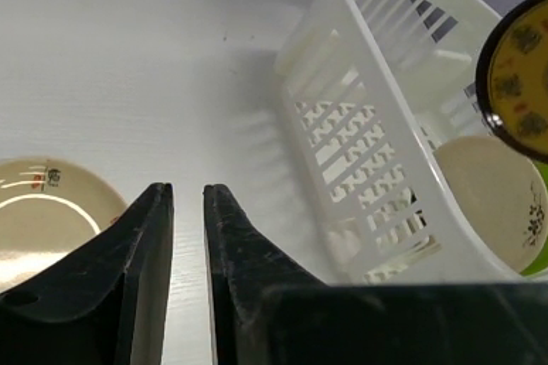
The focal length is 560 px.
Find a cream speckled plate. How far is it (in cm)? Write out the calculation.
Position in the image: (487, 201)
Opposite edges: (462, 138), (540, 249)
Span in pixels = √((540 - 462)² + (249 - 138)²) = 136 px
True span ≈ 13.2 cm
Distance from the camera = focal length · true span / span in pixels = 560 · 13.2 / 136 = 54.4 cm
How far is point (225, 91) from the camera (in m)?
0.610
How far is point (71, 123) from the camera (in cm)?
48.9
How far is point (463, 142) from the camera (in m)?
0.582
